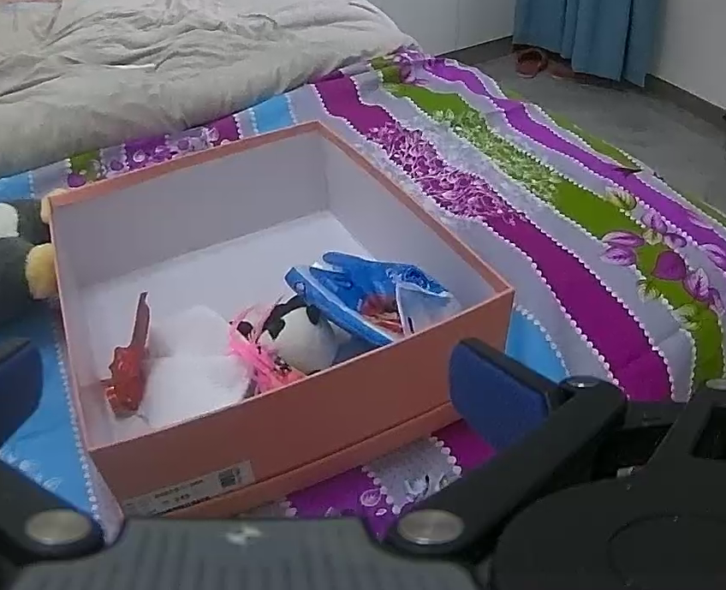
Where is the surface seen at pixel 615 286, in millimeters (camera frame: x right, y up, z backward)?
(261, 1, -621)

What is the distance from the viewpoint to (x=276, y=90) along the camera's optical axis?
0.947 metres

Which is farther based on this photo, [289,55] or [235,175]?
[289,55]

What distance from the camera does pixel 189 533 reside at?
0.064m

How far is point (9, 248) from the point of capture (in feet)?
1.773

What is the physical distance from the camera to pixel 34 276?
0.535 meters

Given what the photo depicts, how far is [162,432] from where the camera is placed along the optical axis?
1.190 ft

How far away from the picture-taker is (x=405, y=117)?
904 mm

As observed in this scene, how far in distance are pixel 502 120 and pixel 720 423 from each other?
868 millimetres

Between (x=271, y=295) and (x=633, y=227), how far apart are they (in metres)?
0.419

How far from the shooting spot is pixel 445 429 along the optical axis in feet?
1.645

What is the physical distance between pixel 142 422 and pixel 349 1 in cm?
108.1

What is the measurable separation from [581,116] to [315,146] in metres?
1.716

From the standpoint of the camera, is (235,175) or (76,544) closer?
(76,544)

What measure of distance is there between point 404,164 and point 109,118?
0.413 metres

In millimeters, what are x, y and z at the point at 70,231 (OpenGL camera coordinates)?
(-298, 60, -601)

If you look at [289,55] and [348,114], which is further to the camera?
[289,55]

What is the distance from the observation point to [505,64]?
2.460 meters

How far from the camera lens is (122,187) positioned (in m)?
0.607

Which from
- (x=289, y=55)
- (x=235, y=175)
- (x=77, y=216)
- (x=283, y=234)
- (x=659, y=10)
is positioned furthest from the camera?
(x=659, y=10)

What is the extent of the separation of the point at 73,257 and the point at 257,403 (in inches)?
13.82

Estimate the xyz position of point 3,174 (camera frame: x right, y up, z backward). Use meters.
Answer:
(-0.485, 0.155, -0.754)

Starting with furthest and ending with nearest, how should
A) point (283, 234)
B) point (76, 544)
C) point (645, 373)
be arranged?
point (283, 234) → point (645, 373) → point (76, 544)
